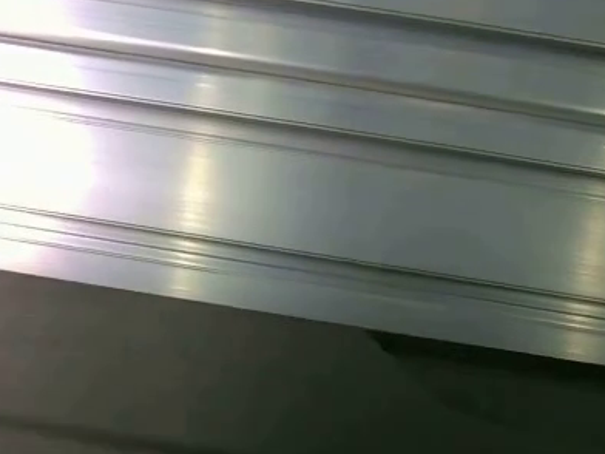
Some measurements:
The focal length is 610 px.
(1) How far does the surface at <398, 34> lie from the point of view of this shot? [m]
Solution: approx. 0.204 m
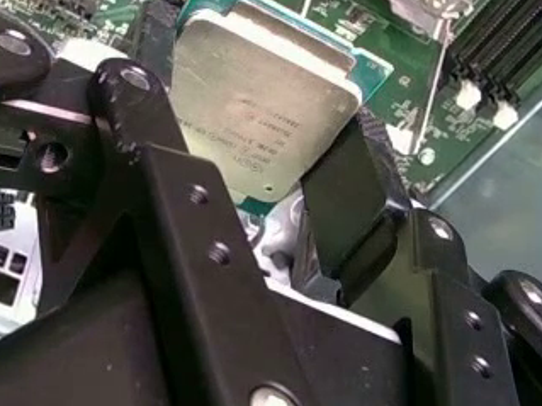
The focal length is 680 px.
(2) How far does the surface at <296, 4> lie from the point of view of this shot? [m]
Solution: approx. 0.265 m
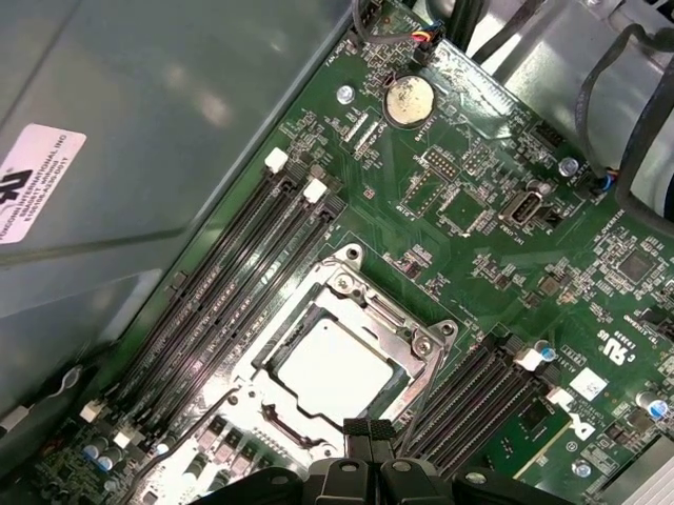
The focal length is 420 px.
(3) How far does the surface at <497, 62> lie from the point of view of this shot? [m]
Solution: approx. 0.188 m
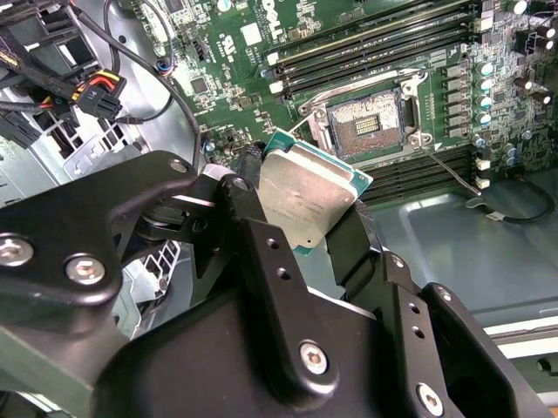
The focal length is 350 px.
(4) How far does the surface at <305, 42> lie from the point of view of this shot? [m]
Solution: approx. 0.254 m
